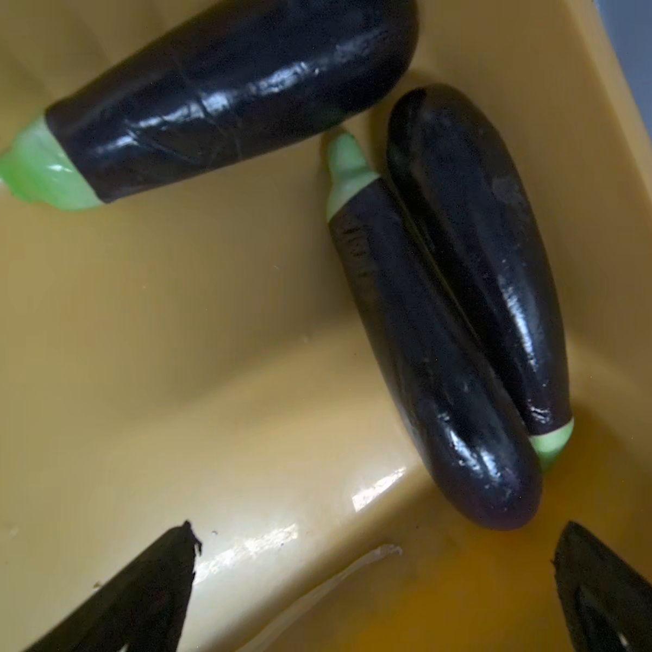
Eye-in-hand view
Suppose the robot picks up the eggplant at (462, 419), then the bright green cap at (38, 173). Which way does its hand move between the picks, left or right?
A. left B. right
A.
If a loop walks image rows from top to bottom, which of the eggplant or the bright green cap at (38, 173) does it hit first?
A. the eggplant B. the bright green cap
B.
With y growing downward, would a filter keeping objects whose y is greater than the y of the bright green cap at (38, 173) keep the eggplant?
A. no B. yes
B.
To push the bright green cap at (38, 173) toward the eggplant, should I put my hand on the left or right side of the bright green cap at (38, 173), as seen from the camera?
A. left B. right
A.
